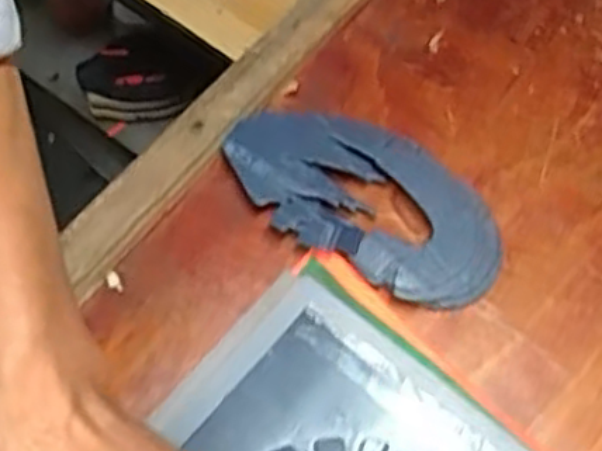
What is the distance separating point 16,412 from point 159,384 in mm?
149

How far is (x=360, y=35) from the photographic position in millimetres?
599

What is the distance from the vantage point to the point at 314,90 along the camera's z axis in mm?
583

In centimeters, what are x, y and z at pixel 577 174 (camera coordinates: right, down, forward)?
(17.0, -3.1, 55.7)

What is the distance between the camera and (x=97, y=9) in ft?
4.279

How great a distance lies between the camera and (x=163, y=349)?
515 millimetres

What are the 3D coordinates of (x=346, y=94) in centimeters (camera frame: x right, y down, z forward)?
(2.9, -8.4, 57.9)

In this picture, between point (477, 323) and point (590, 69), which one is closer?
point (477, 323)

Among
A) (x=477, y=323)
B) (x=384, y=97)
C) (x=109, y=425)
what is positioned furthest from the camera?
(x=384, y=97)

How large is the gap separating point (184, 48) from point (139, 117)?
0.122m

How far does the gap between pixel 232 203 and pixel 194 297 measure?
0.200 ft

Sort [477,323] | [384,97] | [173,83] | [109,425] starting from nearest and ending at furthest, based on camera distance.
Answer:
1. [109,425]
2. [477,323]
3. [384,97]
4. [173,83]

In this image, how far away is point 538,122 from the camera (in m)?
0.569

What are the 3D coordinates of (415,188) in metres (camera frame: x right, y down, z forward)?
(0.067, -0.022, 0.534)

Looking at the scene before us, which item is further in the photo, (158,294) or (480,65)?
(480,65)

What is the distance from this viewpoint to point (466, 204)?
53.2 centimetres

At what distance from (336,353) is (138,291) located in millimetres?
129

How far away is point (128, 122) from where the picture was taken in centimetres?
134.7

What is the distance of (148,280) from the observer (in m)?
0.527

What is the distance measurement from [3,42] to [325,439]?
234 mm

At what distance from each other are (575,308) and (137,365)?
0.813 ft

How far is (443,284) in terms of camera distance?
1.678 ft

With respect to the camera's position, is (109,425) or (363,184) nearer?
(109,425)
